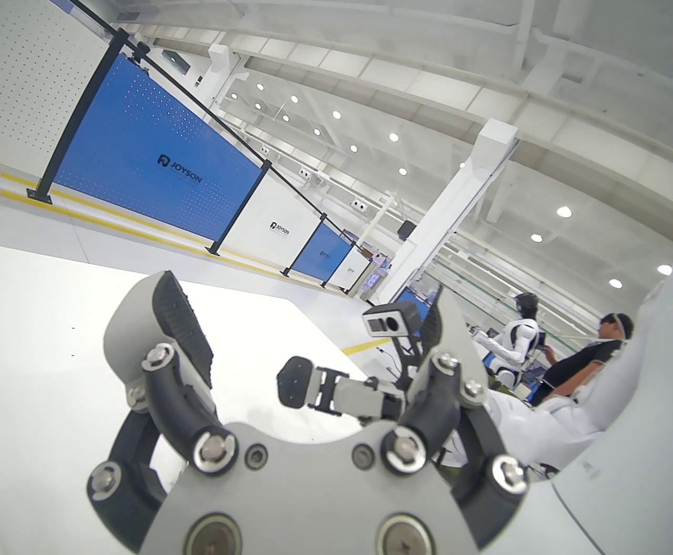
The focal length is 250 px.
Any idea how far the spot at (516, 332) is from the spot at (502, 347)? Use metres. approx. 0.19m
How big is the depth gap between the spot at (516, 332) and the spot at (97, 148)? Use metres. approx. 0.63m
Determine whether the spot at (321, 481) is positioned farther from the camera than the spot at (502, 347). nope
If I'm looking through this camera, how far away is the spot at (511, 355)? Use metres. approx. 2.19m
